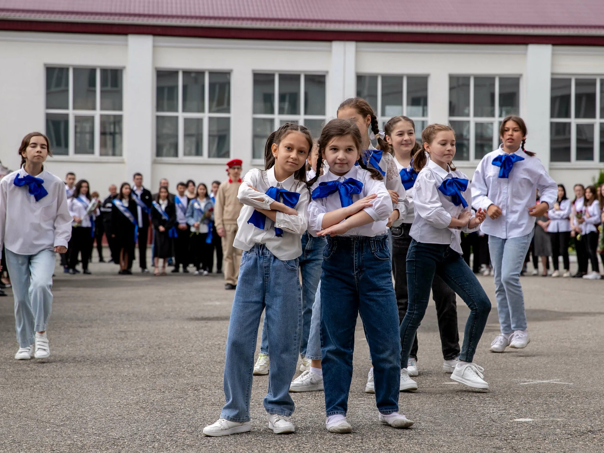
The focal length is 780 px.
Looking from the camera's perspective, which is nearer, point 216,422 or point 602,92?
point 216,422

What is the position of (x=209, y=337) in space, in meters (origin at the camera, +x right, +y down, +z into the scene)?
(-0.96, 1.16, 8.15)

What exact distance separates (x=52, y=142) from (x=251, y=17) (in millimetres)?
8043

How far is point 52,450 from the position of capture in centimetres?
399

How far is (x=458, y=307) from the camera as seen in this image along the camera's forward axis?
11.0 m

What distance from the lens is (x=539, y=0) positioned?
29.4m

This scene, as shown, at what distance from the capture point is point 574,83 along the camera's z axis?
2795 cm

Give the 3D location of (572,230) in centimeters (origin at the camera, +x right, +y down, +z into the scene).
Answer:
(612, 10, 1757)

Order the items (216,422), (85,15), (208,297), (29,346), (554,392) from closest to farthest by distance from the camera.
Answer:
(216,422)
(554,392)
(29,346)
(208,297)
(85,15)

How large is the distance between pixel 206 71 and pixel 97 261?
27.0 feet

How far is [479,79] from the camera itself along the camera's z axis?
1094 inches

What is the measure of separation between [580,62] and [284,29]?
10.6 meters

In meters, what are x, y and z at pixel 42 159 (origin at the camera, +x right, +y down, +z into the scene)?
(-2.32, -0.60, 7.00)

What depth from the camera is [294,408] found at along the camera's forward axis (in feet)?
14.4

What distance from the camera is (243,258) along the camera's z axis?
14.6 feet

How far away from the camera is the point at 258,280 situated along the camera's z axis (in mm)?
4370

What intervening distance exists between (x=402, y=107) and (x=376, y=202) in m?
24.0

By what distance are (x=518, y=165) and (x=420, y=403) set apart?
3077 mm

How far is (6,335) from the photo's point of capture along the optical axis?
830cm

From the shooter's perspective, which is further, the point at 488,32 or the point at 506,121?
the point at 488,32

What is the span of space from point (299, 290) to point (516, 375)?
2460mm

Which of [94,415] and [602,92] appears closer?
[94,415]

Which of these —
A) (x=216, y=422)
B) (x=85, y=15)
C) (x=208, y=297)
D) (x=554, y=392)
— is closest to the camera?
(x=216, y=422)
